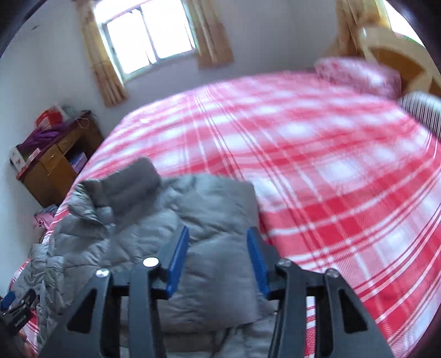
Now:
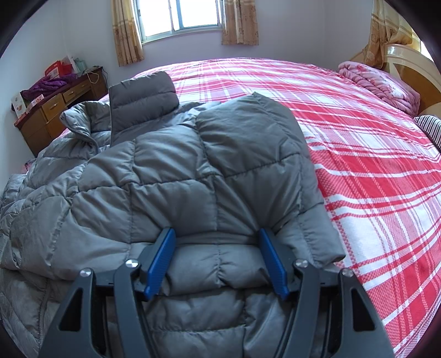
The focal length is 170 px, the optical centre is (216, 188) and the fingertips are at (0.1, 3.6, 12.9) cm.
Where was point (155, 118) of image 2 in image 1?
[143, 198]
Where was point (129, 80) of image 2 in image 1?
[117, 173]
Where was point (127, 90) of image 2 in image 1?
[116, 182]
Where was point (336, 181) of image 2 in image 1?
[291, 240]
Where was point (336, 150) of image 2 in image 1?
[299, 202]
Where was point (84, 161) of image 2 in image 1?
[98, 240]
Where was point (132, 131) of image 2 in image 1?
[128, 213]
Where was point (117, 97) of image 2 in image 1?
[109, 189]
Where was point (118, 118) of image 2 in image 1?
[115, 205]
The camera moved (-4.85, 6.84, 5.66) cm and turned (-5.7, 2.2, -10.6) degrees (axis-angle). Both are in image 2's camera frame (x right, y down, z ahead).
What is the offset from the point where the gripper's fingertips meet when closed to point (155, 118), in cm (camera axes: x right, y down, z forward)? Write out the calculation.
Match in image 1: (143, 198)
Lens distortion: too large to triangulate
Depth by eye ≈ 21.4 cm
Right of the camera ≈ -8.6 cm
Down from the camera ≈ -9.8 cm
From the fingertips = (right, down, depth) - fingertips = (-8.6, -9.8, 21.4) - (0.1, 3.6, 12.9) = (-8.7, -13.4, 8.5) cm
Is that point where the fingertips would close? no
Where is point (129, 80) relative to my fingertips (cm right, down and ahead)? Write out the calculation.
Match in image 1: (117, 173)
Lens distortion: too large to triangulate
Depth by eye ≈ 17.7 cm
Right of the camera ≈ -11.9 cm
Down from the camera ≈ -14.9 cm
From the fingertips = (right, down, depth) - fingertips = (-11.9, -14.9, 17.7) - (0.1, 3.6, 12.9) = (-12.0, -18.5, 4.8) cm
Is that point where the fingertips would close? no
